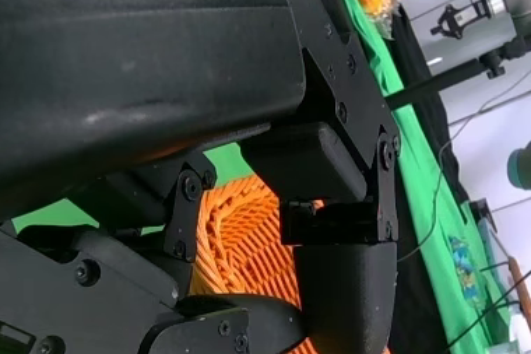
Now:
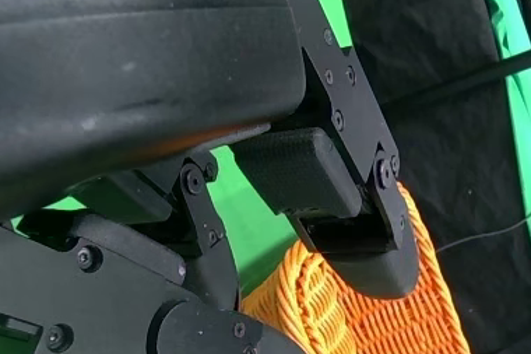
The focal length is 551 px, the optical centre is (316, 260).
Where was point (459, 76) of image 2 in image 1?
hidden
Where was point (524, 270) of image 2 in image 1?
[422, 297]
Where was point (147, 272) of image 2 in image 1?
on the gripper
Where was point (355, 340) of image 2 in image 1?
hidden
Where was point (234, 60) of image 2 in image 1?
on the gripper
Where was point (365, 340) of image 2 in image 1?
hidden
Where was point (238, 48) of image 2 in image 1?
on the gripper
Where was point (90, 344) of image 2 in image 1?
on the gripper
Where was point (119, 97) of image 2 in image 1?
on the gripper
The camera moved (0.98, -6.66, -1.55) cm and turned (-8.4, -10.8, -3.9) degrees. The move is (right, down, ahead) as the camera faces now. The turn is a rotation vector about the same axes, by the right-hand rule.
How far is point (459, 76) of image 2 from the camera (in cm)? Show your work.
In image 1: hidden, so can't triangulate
Depth: about 78.0 cm
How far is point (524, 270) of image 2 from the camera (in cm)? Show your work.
In image 1: (422, 297)
Lens distortion: small
Corrected for the turn = (422, 297) rotated by (8.4, 10.8, 3.9) degrees = (535, 227)
Shift in y = 227 - 270 = -43 px
Pixels from centre = 227 - 260 = -33 px
Depth = (focal length * move down - pixels from centre * move ahead) / shift = (551 * (-6.66) - (-33) * (-1.55)) / (-43) = (-3669.66 - 51.15) / (-43) = -3720.81 / (-43) = 86.5 cm
